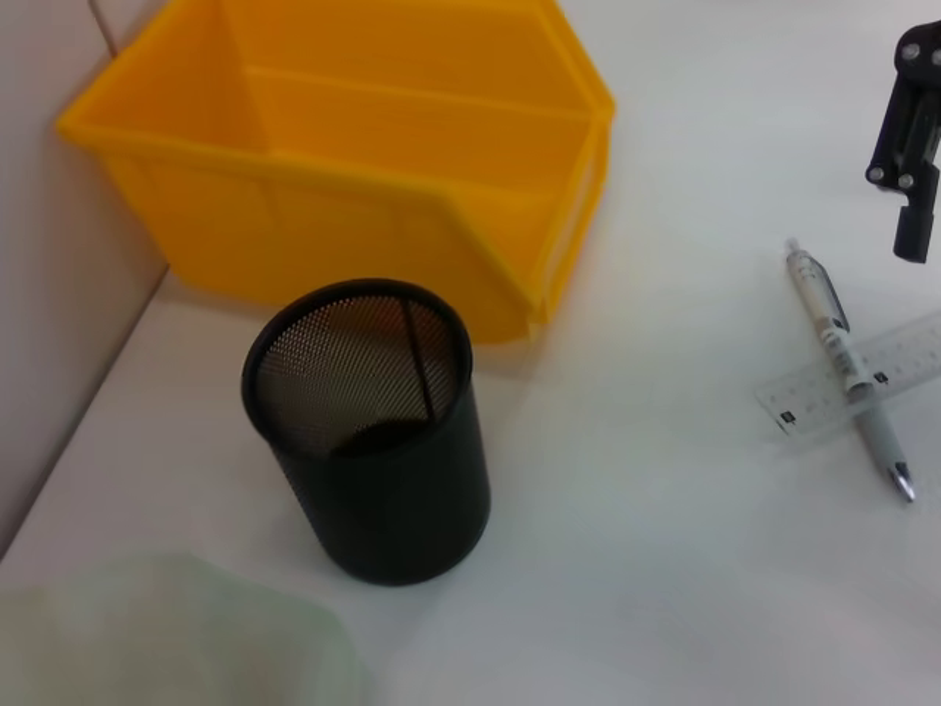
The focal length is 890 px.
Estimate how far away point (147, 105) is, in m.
0.435
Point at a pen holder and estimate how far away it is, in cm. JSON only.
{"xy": [375, 427], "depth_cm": 40.7}
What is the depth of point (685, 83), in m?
0.552
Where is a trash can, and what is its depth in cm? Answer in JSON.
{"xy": [353, 147], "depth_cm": 51.7}
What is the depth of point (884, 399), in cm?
39.3
